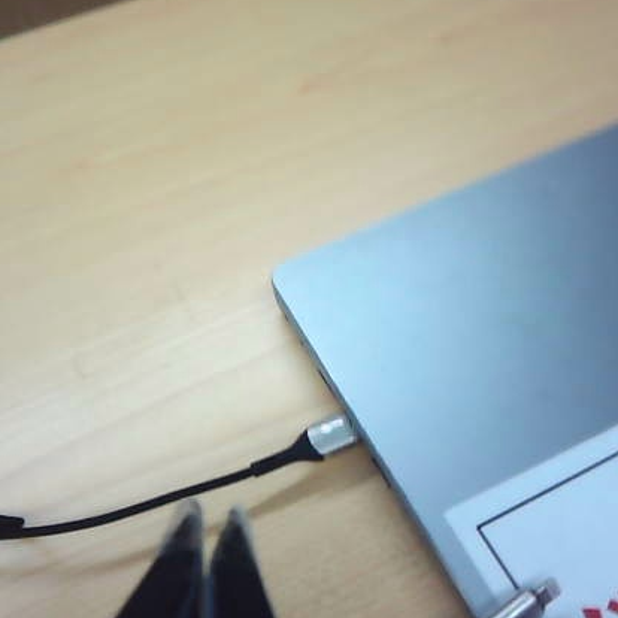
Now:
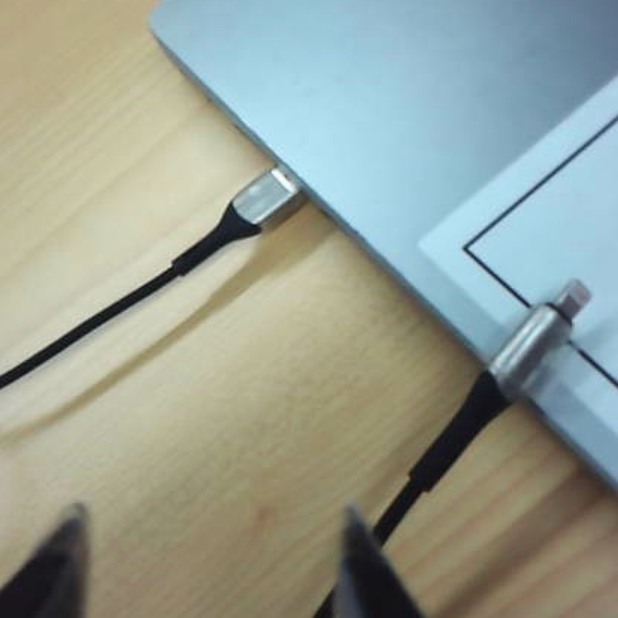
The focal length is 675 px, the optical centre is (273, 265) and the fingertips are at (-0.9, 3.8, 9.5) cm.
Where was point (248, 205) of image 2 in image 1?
[319, 438]
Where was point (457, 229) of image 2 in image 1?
[474, 511]
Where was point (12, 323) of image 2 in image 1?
[100, 470]
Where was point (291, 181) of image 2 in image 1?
[355, 429]
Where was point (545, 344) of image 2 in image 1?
out of view
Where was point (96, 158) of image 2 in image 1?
[200, 355]
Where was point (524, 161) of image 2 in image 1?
[529, 475]
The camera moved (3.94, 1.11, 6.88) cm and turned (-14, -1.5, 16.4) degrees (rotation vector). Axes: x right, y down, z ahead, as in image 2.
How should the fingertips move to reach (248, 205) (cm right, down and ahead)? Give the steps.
Match in image 1: (319, 438)
Lens distortion: small
Corrected for the turn = (319, 438) rotated by (14, 1.5, -16.4) degrees = (358, 250)
Shift in x = 358 - 248 = 110 px
Pixels from centre = 358 - 273 = 85 px
Depth = (focal length × move right - pixels from centre × move ahead) / shift = (675 × 3.94 - 85 × 6.88) / 110 = (2659.5 - 584.8) / 110 = 2074.7 / 110 = 18.9 cm
Right of the camera = (x - centre x) × depth / focal length = (248 - 273) × 18.9 / 675 = -0.7 cm
Down from the camera = (y - centre y) × depth / focal length = (205 - 265) × 18.9 / 675 = -1.7 cm
From the fingertips = (right, down, depth) - fingertips = (-0.7, -1.7, 18.9) - (-0.9, 3.8, 9.5) = (0.2, -5.5, 9.4) cm
Is that point where the fingertips would close? no
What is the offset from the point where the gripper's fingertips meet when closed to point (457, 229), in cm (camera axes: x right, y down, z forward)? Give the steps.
Match in image 1: (474, 511)
Lens distortion: small
Corrected for the turn = (474, 511) rotated by (14, 1.5, -16.4) degrees = (520, 274)
Shift in x = 520 - 457 = 63 px
Pixels from centre = 520 - 273 = 247 px
Depth = (focal length × move right - pixels from centre × move ahead) / shift = (675 × 3.94 - 247 × 6.88) / 63 = (2659.5 - 1699.36) / 63 = 960.14 / 63 = 15.2 cm
Right of the camera = (x - centre x) × depth / focal length = (457 - 273) × 15.2 / 675 = 4.1 cm
Down from the camera = (y - centre y) × depth / focal length = (229 - 265) × 15.2 / 675 = -0.8 cm
From the fingertips = (right, down, depth) - fingertips = (4.1, -0.8, 15.2) - (-0.9, 3.8, 9.5) = (5.0, -4.6, 5.7) cm
Is that point where the fingertips would close? no
